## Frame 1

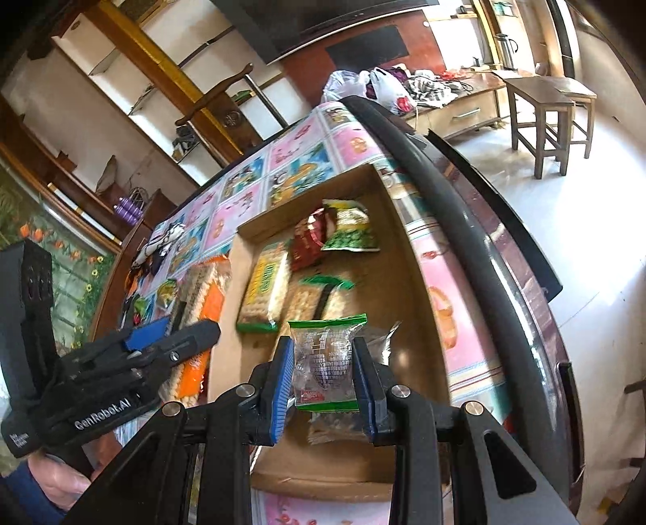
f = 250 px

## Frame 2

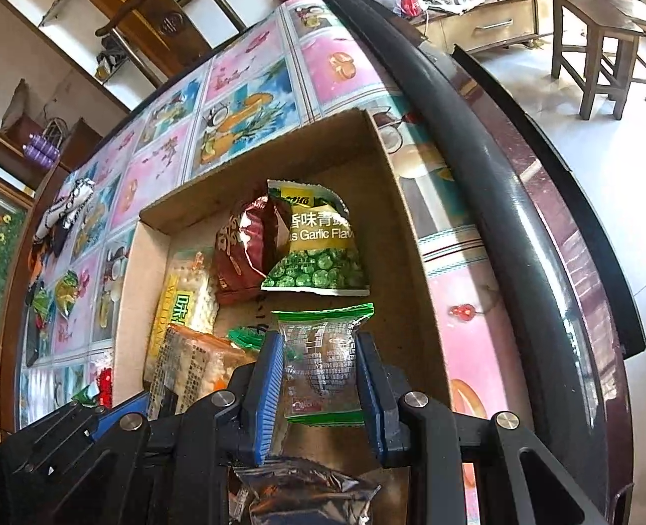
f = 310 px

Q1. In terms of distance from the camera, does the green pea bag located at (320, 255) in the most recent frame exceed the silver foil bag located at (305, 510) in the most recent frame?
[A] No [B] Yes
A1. B

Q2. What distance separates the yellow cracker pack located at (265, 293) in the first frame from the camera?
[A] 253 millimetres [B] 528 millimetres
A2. A

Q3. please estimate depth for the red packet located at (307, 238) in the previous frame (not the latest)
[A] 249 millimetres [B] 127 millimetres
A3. A

